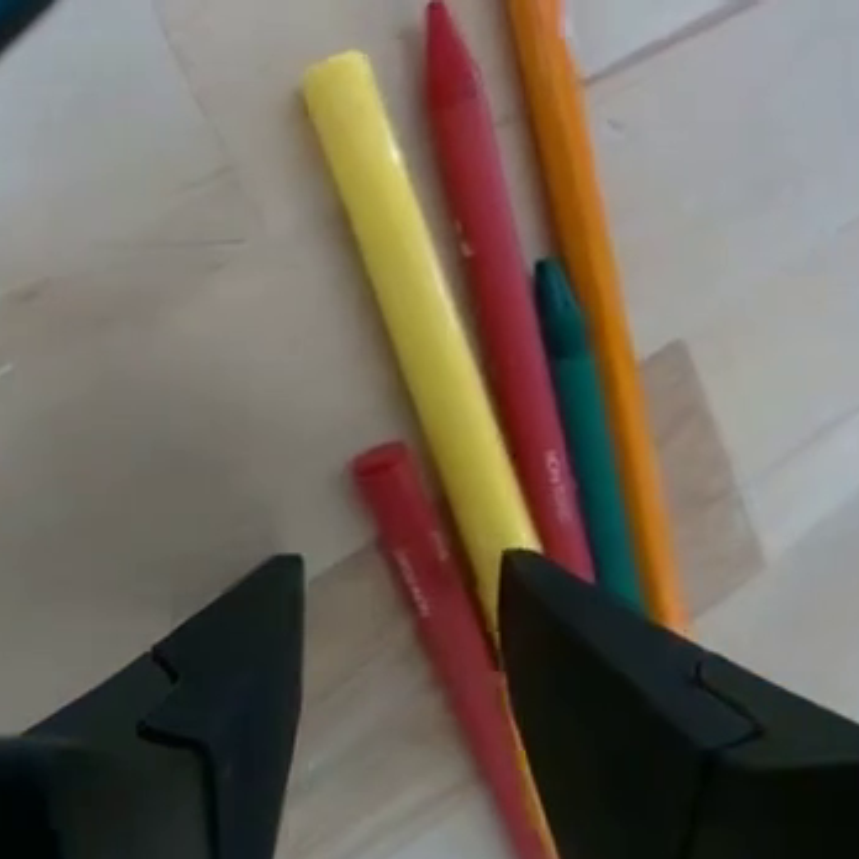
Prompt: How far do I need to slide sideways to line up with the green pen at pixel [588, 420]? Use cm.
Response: right 2.9

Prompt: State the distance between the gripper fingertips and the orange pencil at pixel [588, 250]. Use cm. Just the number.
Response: 5.7

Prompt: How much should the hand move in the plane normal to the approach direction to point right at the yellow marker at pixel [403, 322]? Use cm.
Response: left 0.1; up 3.5

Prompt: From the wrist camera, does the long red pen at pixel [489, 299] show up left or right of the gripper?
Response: right

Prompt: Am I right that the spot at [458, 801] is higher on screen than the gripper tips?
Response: no

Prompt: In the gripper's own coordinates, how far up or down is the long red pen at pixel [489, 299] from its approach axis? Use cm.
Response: up 3.7

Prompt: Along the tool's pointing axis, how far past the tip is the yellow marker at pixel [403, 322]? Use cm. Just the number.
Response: 1.3

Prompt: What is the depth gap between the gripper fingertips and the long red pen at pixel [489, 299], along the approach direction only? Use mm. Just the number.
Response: 20

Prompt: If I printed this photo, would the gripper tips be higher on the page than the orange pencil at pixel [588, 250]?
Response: no

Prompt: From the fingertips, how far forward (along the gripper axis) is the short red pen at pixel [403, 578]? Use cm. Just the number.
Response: 0.7

